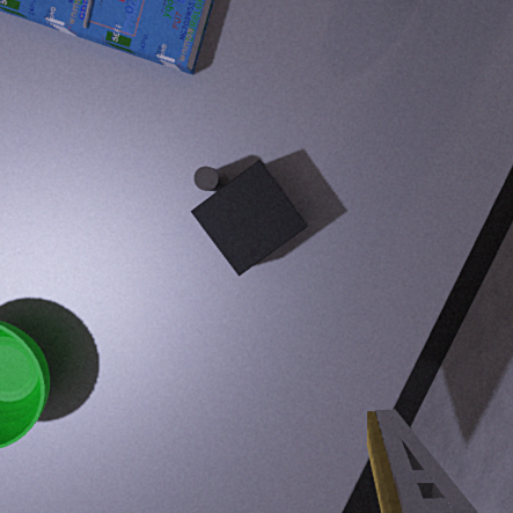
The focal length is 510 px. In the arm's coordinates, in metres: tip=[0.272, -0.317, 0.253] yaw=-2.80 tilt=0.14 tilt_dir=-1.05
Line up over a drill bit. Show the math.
Drill bit: at (88, 9)
Spot straight below the gripper: (274, 257)
Offset right in the image ≈ -0.137 m
Offset up in the image ≈ 0.200 m
Image right, in the arm's axes = (cos(yaw), sin(yaw)) = (cos(-2.80), sin(-2.80)) = (-0.942, -0.335)
Image up, in the arm's axes = (-sin(yaw), cos(yaw)) = (0.335, -0.942)
Move = offset right · image right + offset up · image up = -0.137 · (-0.942, -0.335) + 0.200 · (0.335, -0.942) = (0.196, -0.143) m
Goal = tip + move = (0.272, -0.317) + (0.196, -0.143) = (0.468, -0.460) m
Distance to move = √(0.196² + (-0.143)²) = 0.243 m
Lined up before moving (within 0.02 m)? 0.243 ≥ 0.02, so no
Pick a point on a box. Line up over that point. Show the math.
Box: at (249, 218)
Spot straight below the gripper: (274, 257)
Offset right in the image ≈ -0.014 m
Offset up in the image ≈ 0.037 m
Image right, in the arm's axes = (cos(yaw), sin(yaw)) = (cos(-2.80), sin(-2.80)) = (-0.942, -0.335)
Image up, in the arm's axes = (-sin(yaw), cos(yaw)) = (0.335, -0.942)
Move = offset right · image right + offset up · image up = -0.014 · (-0.942, -0.335) + 0.037 · (0.335, -0.942) = (0.026, -0.030) m
Goal = tip + move = (0.272, -0.317) + (0.026, -0.030) = (0.298, -0.347) m
Distance to move = √(0.026² + (-0.030)²) = 0.040 m
Lined up before moving (within 0.02 m)? 0.040 ≥ 0.02, so no
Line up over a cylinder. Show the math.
Cylinder: at (210, 178)
Spot straight below the gripper: (274, 257)
Offset right in the image ≈ -0.044 m
Offset up in the image ≈ 0.068 m
Image right, in the arm's axes = (cos(yaw), sin(yaw)) = (cos(-2.80), sin(-2.80)) = (-0.942, -0.335)
Image up, in the arm's axes = (-sin(yaw), cos(yaw)) = (0.335, -0.942)
Move = offset right · image right + offset up · image up = -0.044 · (-0.942, -0.335) + 0.068 · (0.335, -0.942) = (0.064, -0.049) m
Goal = tip + move = (0.272, -0.317) + (0.064, -0.049) = (0.336, -0.366) m
Distance to move = √(0.064² + (-0.049)²) = 0.081 m
Lined up before moving (within 0.02 m)? 0.081 ≥ 0.02, so no
